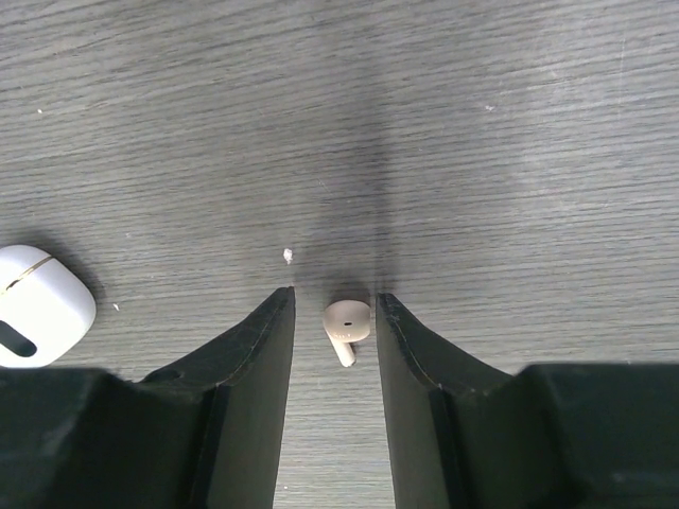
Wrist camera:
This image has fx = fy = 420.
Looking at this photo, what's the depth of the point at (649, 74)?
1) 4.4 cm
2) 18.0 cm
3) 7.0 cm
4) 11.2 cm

4

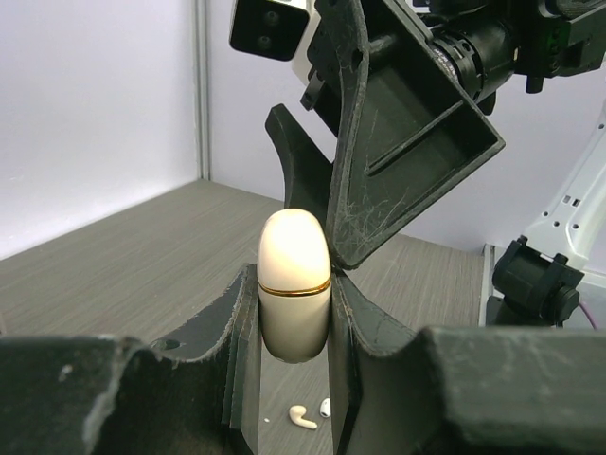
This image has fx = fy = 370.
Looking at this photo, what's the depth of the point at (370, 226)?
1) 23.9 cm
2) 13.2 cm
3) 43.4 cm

2

